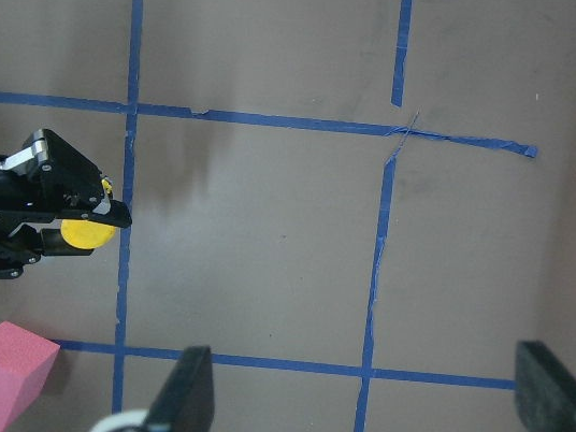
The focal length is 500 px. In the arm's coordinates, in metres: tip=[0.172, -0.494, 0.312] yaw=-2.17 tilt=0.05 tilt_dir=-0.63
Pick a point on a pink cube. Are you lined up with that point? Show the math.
Pink cube: pixel (14, 357)
Going straight down, the gripper lands at: (339, 218)
Gap right in the image ≈ -0.294 m
Gap up in the image ≈ -0.115 m
Image right, in the arm's axes = (cos(yaw), sin(yaw)) = (cos(-2.17), sin(-2.17)) = (-0.564, -0.826)
Image up, in the arm's axes = (-sin(yaw), cos(yaw)) = (0.826, -0.564)
Move = gap right × image right + gap up × image up = -0.294 × (-0.564, -0.826) + (-0.115) × (0.826, -0.564) = (0.071, 0.308) m
Target = tip + move = (0.172, -0.494) + (0.071, 0.308) = (0.243, -0.186) m
Distance to move = √(0.071² + 0.308²) = 0.316 m
Lined up (within 0.02 m)? 0.316 ≥ 0.02, so no
